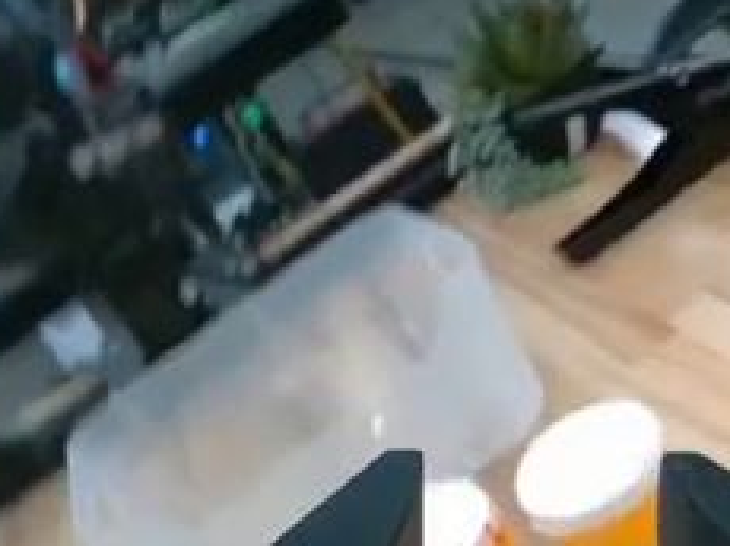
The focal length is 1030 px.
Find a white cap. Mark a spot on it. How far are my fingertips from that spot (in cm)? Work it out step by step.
Where the fingertips would meet: at (559, 488), depth ≈ 10.9 cm
White cap: at (595, 455), depth ≈ 29.0 cm
Ahead = object depth − fingertip depth = 29.0 − 10.9 = 18.1 cm
Right of the fingertips ≈ 2.8 cm
Down from the fingertips ≈ 2.1 cm
Straight-line distance = √(ahead² + right² + down²) = √(18.1² + 2.8² + 2.1²) = 18.4 cm
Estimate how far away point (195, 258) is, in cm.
73.5
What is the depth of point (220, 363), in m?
0.52
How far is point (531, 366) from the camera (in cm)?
44.4
